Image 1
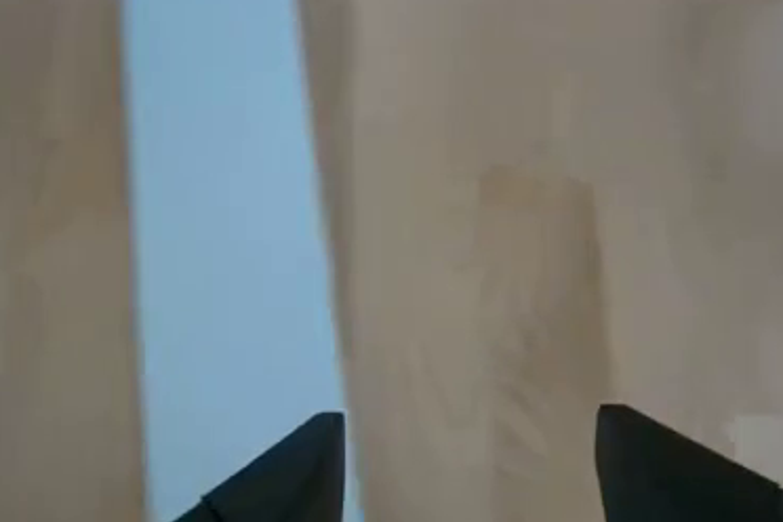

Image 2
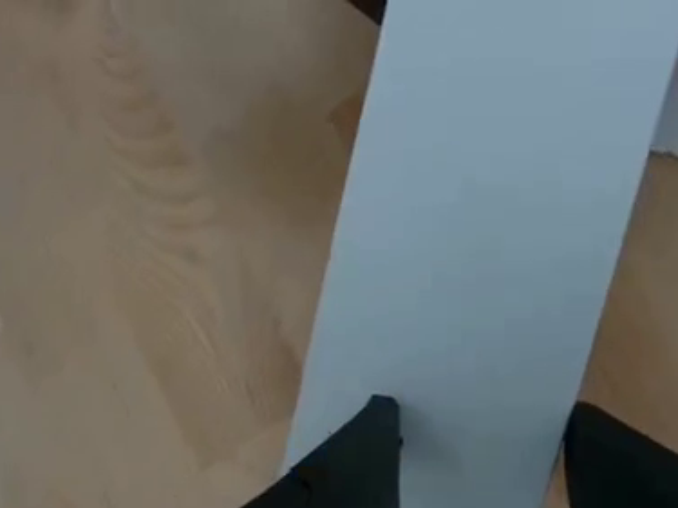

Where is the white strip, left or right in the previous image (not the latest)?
left
